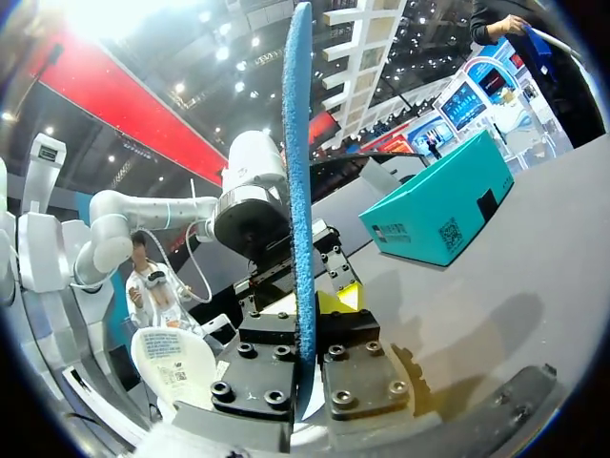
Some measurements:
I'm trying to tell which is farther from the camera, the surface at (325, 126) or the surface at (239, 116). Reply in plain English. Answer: The surface at (325, 126), by depth.
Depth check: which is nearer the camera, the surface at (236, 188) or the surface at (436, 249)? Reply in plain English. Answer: The surface at (236, 188) is nearer.
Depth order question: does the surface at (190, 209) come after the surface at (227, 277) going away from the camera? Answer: no
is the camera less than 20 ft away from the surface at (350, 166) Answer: yes
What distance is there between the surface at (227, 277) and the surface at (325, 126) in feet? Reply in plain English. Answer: Just about 20.6 ft.
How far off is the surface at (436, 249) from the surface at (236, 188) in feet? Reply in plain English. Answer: approx 1.0 ft
